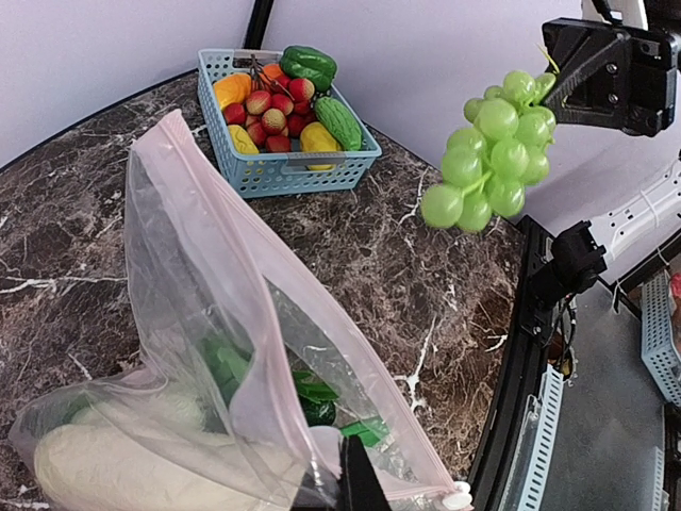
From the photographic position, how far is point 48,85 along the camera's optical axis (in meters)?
0.374

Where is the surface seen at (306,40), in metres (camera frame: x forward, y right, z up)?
(0.697, -0.053, 0.468)

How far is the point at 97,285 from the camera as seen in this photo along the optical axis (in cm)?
32.8

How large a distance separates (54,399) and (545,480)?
55.8 cm

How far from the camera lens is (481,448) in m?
0.360

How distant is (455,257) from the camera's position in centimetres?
53.5

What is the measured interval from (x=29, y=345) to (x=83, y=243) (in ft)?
0.434

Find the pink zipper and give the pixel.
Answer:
(356, 367)

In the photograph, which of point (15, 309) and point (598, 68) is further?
point (15, 309)

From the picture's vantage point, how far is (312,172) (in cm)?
46.5

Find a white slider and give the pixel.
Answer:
(460,495)

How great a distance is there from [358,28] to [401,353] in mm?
613

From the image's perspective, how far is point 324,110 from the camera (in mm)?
509

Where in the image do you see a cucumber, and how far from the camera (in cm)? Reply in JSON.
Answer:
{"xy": [336, 124], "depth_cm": 49.2}

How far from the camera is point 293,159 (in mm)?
414

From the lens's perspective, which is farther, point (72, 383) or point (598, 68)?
point (72, 383)

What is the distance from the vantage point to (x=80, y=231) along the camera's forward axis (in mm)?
353

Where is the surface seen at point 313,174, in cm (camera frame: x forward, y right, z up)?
(46.6, -2.3, 10.7)

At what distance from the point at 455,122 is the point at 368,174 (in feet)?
0.789

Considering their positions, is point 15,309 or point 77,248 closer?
point 15,309
